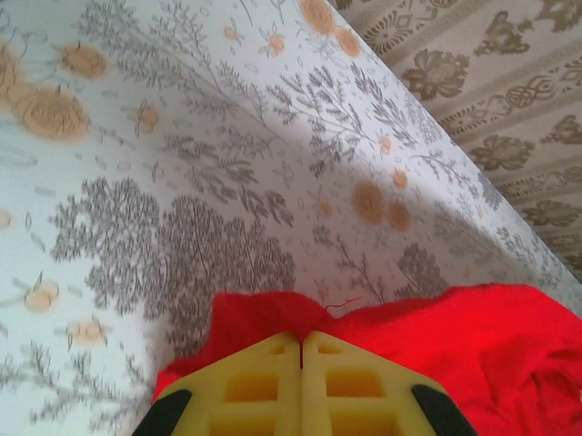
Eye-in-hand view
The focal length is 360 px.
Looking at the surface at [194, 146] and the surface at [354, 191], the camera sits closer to the surface at [194, 146].
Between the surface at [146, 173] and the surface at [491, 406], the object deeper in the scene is the surface at [491, 406].
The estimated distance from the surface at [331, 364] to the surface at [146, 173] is eighteen centimetres.
